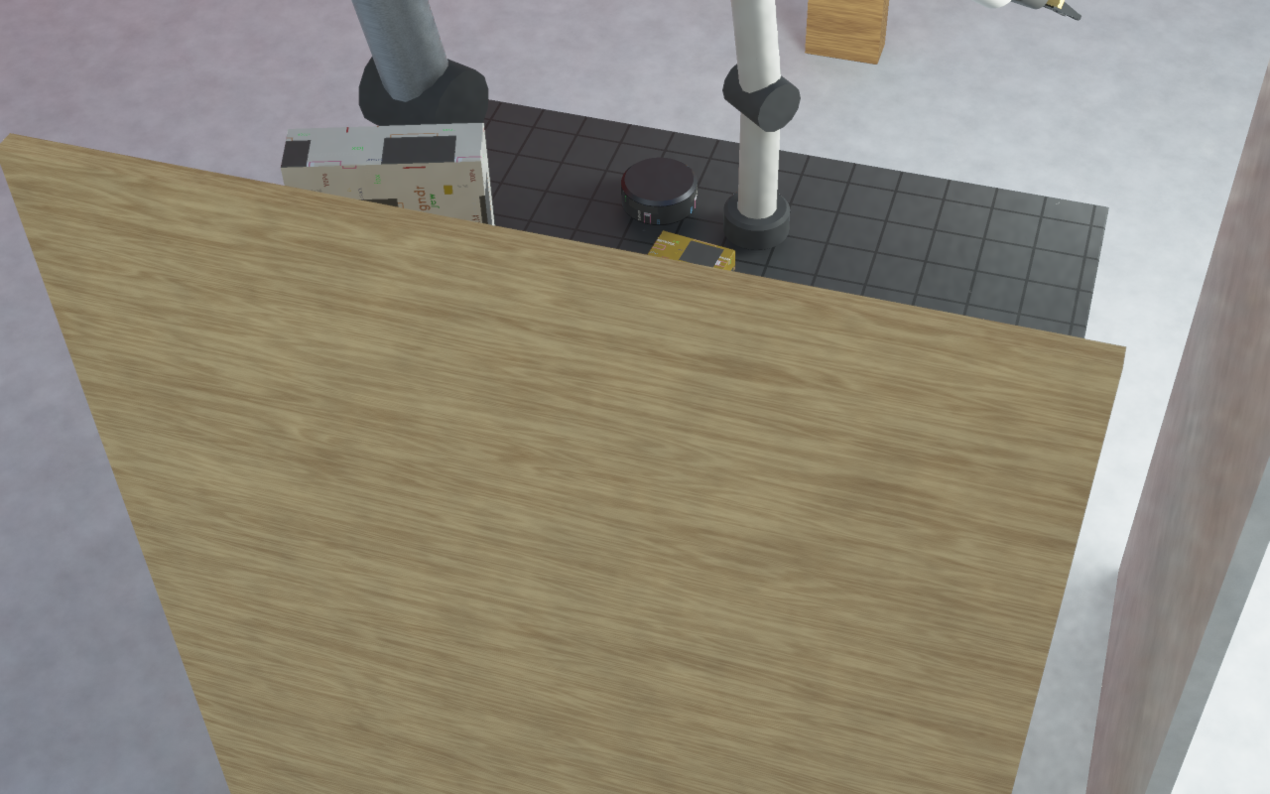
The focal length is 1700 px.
1. What distance is the can at 659,191 from the camera at? Don't use digits.
One hundred eighty-seven centimetres.
2. distance camera pixel 773,4
Don't use digits.
One hundred sixty-five centimetres.
3. From the camera, how far is pixel 701,246? Don't use digits.
One hundred eighty-two centimetres.
4. does the camera sit more than 88 centimetres from pixel 415,7
Yes.
5. What is the distance between pixel 701,246 and the can at 659,191, measured point to point? Don't use digits.
Ten centimetres.
6. i need the depth for pixel 526,478
Don't use digits.
One hundred thirty centimetres.
7. Between pixel 417,182 and pixel 1169,138, which is nearer the lens?
Pixel 417,182.
